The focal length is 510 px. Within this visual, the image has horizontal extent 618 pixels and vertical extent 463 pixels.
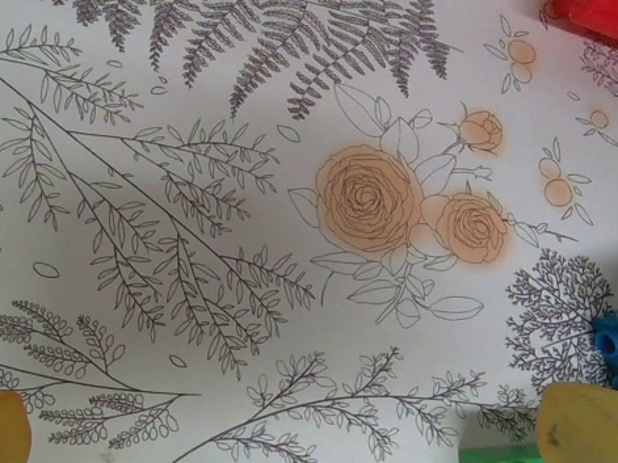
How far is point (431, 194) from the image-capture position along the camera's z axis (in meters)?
0.19

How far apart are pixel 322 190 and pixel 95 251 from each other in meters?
0.08

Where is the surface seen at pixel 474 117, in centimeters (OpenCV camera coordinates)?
(6.4, -4.5, 20.3)

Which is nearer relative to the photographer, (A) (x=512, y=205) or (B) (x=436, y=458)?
(B) (x=436, y=458)

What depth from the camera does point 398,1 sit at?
0.21 meters

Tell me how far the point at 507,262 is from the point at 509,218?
0.057 ft

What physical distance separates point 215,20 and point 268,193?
0.07 m

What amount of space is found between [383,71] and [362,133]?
28 mm

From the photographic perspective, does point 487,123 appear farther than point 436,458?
Yes

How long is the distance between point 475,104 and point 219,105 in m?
0.10

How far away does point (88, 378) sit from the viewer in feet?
0.47

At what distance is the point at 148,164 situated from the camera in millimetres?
162

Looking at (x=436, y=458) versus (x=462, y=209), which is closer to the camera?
(x=436, y=458)

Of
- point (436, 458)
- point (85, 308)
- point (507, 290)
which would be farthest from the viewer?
point (507, 290)

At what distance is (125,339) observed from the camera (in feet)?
0.49

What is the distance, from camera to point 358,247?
177 millimetres

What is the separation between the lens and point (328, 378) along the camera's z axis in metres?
0.16

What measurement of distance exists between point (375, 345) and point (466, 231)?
55mm

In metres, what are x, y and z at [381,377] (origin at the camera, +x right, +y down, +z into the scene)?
(0.023, 0.047, 0.169)

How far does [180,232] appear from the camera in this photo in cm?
16.0

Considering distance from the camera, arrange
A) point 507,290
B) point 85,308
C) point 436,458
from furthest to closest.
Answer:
point 507,290 → point 436,458 → point 85,308

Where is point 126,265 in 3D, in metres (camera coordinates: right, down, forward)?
(-0.056, 0.010, 0.153)

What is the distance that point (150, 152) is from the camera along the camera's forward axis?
16.3cm
